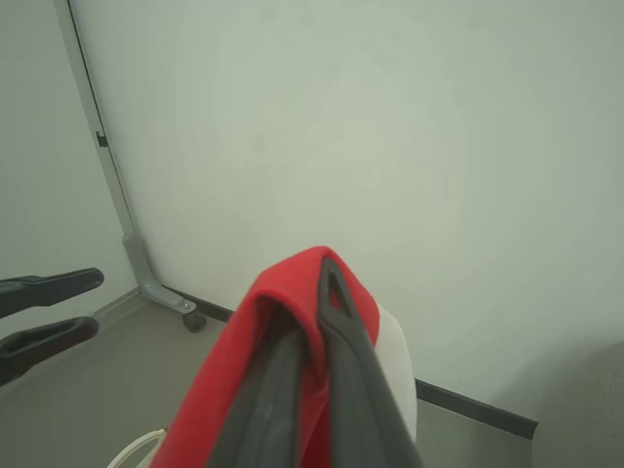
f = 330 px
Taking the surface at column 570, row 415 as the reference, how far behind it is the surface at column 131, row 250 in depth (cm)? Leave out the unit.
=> 56.8
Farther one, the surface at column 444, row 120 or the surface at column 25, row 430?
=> surface at column 25, row 430
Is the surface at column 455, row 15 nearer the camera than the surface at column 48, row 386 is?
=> yes
